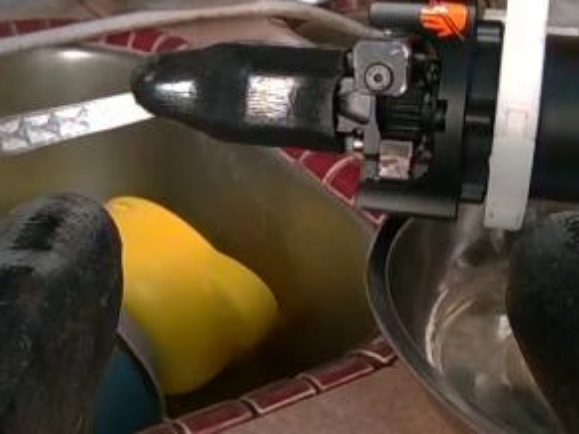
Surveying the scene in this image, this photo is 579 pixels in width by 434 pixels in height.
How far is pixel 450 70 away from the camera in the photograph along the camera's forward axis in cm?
20.2

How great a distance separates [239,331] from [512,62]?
0.22 meters

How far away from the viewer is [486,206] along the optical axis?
20.7 centimetres

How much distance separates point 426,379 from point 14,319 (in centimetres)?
13.6

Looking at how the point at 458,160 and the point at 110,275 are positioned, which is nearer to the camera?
the point at 110,275

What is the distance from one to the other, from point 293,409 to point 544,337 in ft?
0.40

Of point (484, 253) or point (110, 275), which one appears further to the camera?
point (484, 253)

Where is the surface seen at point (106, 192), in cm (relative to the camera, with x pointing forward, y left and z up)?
(50.9, 11.8, 1.6)

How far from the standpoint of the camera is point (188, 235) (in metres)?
0.39

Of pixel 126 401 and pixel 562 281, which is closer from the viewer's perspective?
pixel 562 281

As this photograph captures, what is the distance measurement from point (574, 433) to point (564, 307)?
1.4 cm

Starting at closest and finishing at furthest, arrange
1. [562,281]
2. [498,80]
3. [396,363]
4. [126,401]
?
[562,281]
[498,80]
[396,363]
[126,401]

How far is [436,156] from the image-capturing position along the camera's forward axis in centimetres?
20.8

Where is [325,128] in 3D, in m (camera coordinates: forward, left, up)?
(0.218, -0.009, 0.024)

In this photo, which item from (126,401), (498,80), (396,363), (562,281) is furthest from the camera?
(126,401)

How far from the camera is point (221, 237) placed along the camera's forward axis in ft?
1.40

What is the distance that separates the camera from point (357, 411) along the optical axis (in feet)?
0.69

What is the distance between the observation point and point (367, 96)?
8.09 inches

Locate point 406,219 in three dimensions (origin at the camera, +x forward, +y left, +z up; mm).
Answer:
(237, -34, -1)

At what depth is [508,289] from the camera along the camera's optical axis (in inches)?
4.25

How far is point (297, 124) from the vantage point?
219 mm

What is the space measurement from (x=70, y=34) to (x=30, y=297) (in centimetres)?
41.3

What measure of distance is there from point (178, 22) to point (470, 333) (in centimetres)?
31.7
